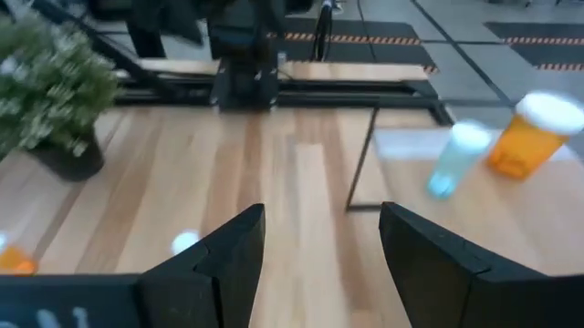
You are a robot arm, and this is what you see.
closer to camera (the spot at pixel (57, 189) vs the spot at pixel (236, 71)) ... The spot at pixel (57, 189)
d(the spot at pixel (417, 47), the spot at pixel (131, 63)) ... 2.83 metres
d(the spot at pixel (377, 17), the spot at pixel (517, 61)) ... 1.43 metres
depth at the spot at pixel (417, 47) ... 2.75 metres
